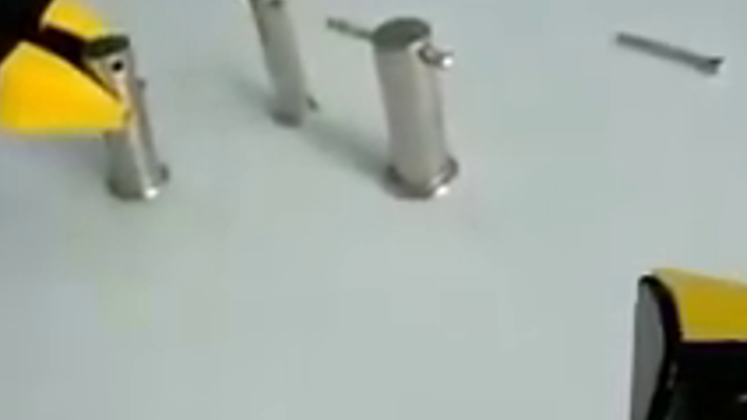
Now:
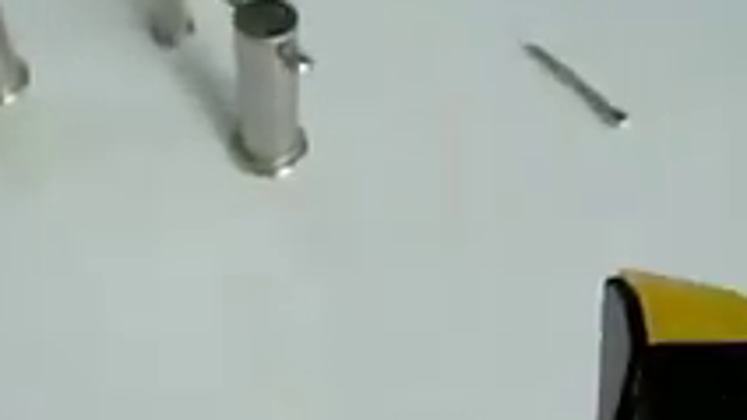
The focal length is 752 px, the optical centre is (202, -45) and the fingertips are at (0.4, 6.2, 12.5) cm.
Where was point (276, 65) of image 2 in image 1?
[420, 72]
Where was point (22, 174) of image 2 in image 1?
[189, 250]
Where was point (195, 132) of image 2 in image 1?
[344, 178]
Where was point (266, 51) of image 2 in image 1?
[408, 59]
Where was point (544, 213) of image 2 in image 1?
[673, 167]
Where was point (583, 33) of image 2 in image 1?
[659, 11]
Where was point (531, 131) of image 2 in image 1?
[642, 100]
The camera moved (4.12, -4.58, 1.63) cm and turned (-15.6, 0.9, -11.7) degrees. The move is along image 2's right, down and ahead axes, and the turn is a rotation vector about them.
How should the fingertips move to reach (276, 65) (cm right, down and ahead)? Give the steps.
Match in image 1: (420, 72)
Lens distortion: small
With the camera's turn undone = (420, 72) rotated by (15.6, -0.9, 11.7) degrees = (398, -93)
Shift in y = -93 - 65 = -158 px
Pixels from centre = -93 - (-45) = -48 px
Depth = (focal length × move down - pixels from centre × move ahead) / shift = (752 × (-4.58) - (-48) × 1.63) / (-158) = (-3444.16 - (-78.24)) / (-158) = -3365.92 / (-158) = 21.3 cm
Right of the camera = (x - centre x) × depth / focal length = (276 - 202) × 21.3 / 752 = 2.1 cm
Down from the camera = (y - centre y) × depth / focal length = (65 - (-45)) × 21.3 / 752 = 3.1 cm
Offset = (right, down, depth) - fingertips = (2.1, 3.1, 21.3) - (0.4, 6.2, 12.5) = (1.7, -3.1, 8.8) cm
Would the fingertips close on that exact spot? no
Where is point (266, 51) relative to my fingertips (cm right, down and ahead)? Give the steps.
Match in image 1: (408, 59)
Lens distortion: small
With the camera's turn undone = (408, 59) rotated by (15.6, -0.9, 11.7) degrees = (390, -107)
Shift in y = -107 - 51 = -158 px
Pixels from centre = -107 - (-45) = -62 px
Depth = (focal length × move down - pixels from centre × move ahead) / shift = (752 × (-4.58) - (-62) × 1.63) / (-158) = (-3444.16 - (-101.06)) / (-158) = -3343.1 / (-158) = 21.2 cm
Right of the camera = (x - centre x) × depth / focal length = (266 - 202) × 21.2 / 752 = 1.8 cm
Down from the camera = (y - centre y) × depth / focal length = (51 - (-45)) × 21.2 / 752 = 2.7 cm
Offset = (right, down, depth) - fingertips = (1.8, 2.7, 21.2) - (0.4, 6.2, 12.5) = (1.4, -3.5, 8.7) cm
Would the fingertips close on that exact spot? no
